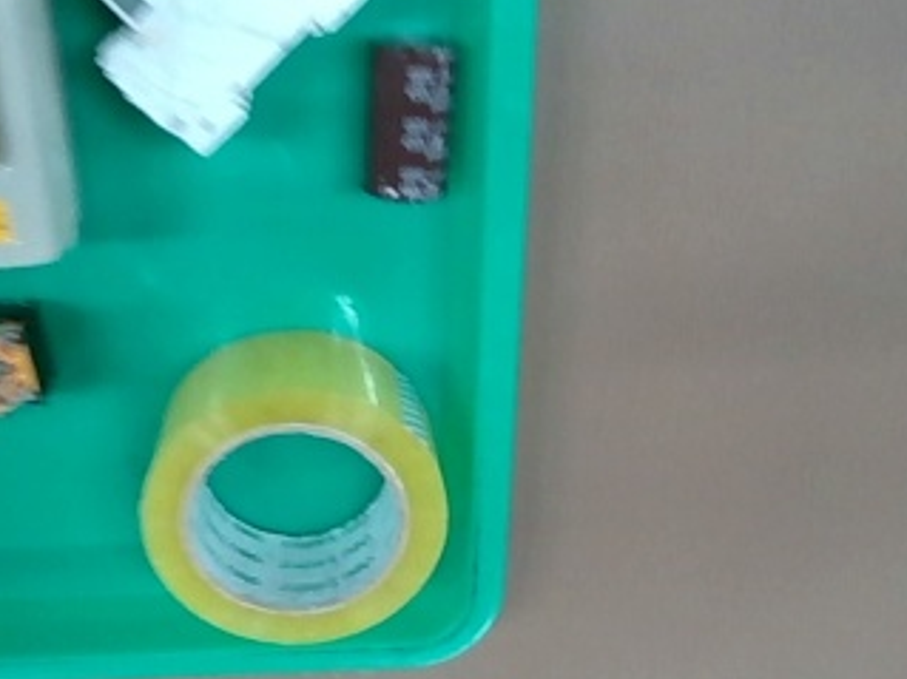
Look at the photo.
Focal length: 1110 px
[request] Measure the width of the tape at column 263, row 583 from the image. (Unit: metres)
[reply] approximately 0.108 metres
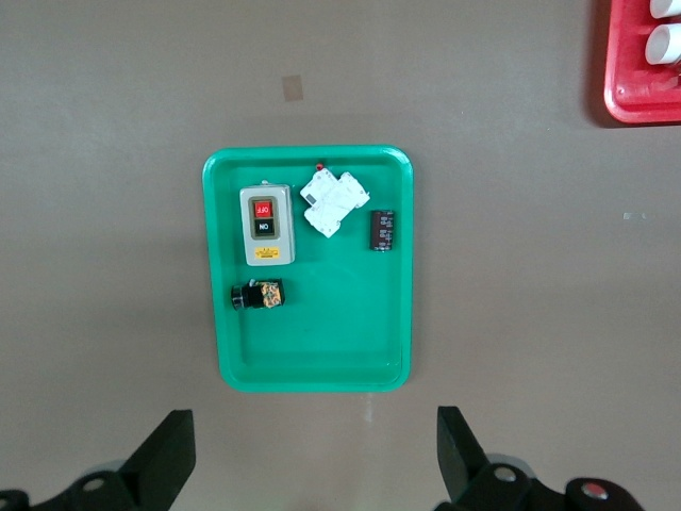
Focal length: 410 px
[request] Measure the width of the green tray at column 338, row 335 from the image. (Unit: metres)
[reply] approximately 0.260 metres
